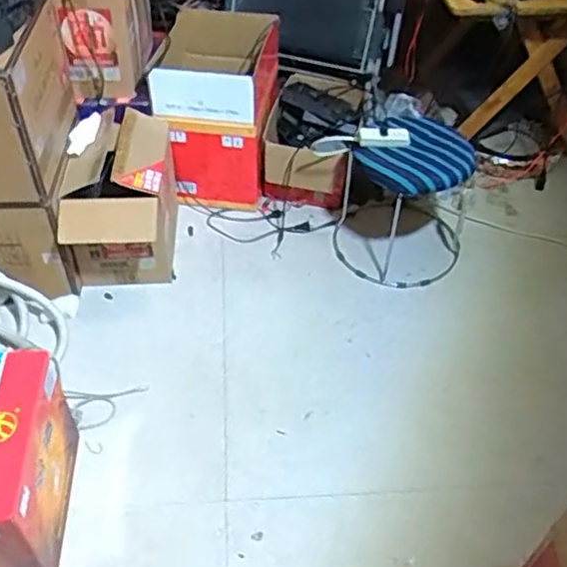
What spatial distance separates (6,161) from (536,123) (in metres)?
1.596

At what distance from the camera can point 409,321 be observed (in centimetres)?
166.5

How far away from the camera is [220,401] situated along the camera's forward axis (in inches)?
58.40

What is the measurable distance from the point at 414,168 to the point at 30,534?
1.129 meters

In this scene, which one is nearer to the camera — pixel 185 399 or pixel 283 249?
pixel 185 399

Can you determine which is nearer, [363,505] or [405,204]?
[363,505]

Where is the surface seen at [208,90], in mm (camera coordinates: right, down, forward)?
(-192, -493, 1684)

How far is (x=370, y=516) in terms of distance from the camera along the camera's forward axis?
4.236ft

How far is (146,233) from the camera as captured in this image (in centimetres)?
150.0

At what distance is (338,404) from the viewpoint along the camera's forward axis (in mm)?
1475

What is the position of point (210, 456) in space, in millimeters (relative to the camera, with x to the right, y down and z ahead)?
(-156, 368, 1397)

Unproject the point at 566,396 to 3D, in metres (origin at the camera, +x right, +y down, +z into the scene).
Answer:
(0.637, 0.255, 1.494)

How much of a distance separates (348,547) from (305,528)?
0.287ft

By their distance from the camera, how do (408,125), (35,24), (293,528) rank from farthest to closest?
(408,125) → (35,24) → (293,528)

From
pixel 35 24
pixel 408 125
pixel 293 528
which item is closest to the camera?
pixel 293 528

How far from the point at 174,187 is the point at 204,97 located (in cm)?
28.6

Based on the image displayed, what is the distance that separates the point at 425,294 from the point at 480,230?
292 millimetres

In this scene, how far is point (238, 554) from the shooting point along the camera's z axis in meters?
1.241

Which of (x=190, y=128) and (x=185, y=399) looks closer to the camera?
(x=185, y=399)

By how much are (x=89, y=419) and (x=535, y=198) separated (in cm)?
139.0

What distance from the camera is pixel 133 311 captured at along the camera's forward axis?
65.22 inches

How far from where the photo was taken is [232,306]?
170.6 cm

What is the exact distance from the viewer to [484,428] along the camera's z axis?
1435 mm
